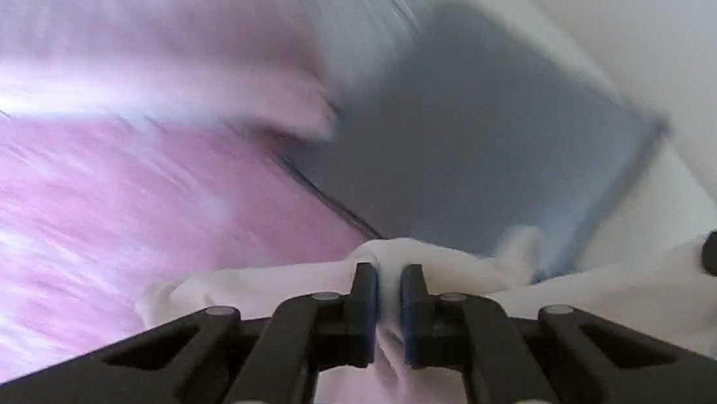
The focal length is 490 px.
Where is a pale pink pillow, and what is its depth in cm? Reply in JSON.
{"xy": [146, 0], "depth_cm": 55.4}
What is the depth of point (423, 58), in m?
0.70
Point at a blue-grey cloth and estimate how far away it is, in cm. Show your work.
Position in the image: (475, 138)
Opposite edges: (367, 88), (597, 225)
Size in pixels = √((597 - 367)² + (225 - 88)²) = 268 px
Physical size ≈ 37.5 cm
Depth = focal length × physical size / size in pixels = 490 × 37.5 / 268 = 68.6 cm
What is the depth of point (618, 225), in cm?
64.1
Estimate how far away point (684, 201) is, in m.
0.62
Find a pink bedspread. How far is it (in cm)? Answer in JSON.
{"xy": [23, 238], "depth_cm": 45.2}
